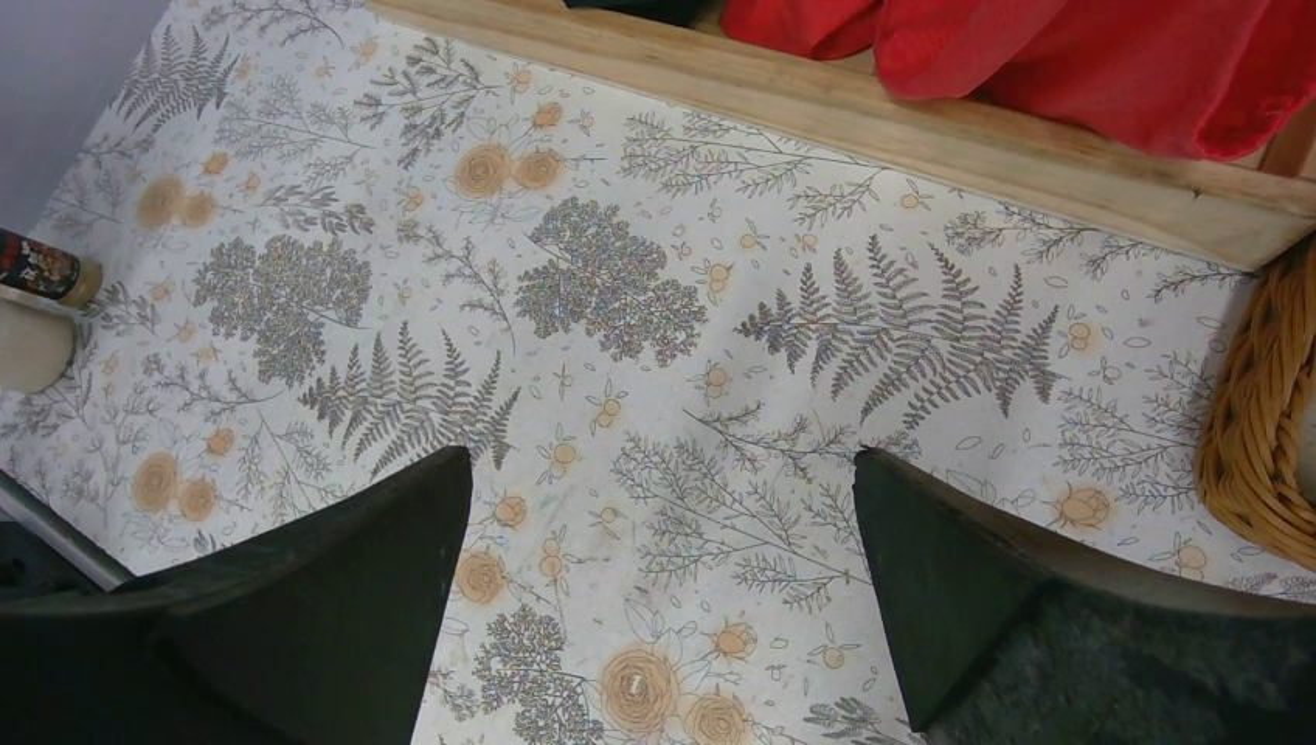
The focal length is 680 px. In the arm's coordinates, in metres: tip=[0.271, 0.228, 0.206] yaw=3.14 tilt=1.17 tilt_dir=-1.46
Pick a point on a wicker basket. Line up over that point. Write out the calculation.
Wicker basket: pixel (1254, 500)
Where the gripper would land: (772, 519)
Offset right in the picture: about 0.177 m
Offset up in the picture: about -0.002 m
Picture right, in the arm's axes = (cos(yaw), sin(yaw)) = (cos(3.14), sin(3.14)) = (-1.000, 0.002)
Picture up, in the arm's axes = (-sin(yaw), cos(yaw)) = (-0.002, -1.000)
Move = offset right * picture right + offset up * picture up = 0.177 * (-1.000, 0.002) + (-0.002) * (-0.002, -1.000) = (-0.177, 0.002) m
Goal = tip + move = (0.271, 0.228) + (-0.177, 0.002) = (0.094, 0.230) m
Length of the move = sqrt((-0.177)^2 + 0.002^2) = 0.177 m
Lined up before the move (within 0.02 m)? 0.177 >= 0.02, so no
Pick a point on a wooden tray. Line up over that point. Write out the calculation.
Wooden tray: pixel (1226, 213)
Where the gripper would land: (772, 519)
Offset right in the picture: about 0.200 m
Offset up in the picture: about 0.118 m
Picture right, in the arm's axes = (cos(yaw), sin(yaw)) = (cos(3.14), sin(3.14)) = (-1.000, 0.002)
Picture up, in the arm's axes = (-sin(yaw), cos(yaw)) = (-0.002, -1.000)
Move = offset right * picture right + offset up * picture up = 0.200 * (-1.000, 0.002) + 0.118 * (-0.002, -1.000) = (-0.200, -0.118) m
Goal = tip + move = (0.271, 0.228) + (-0.200, -0.118) = (0.071, 0.110) m
Length of the move = sqrt((-0.200)^2 + (-0.118)^2) = 0.232 m
Lined up before the move (within 0.02 m)? 0.232 >= 0.02, so no
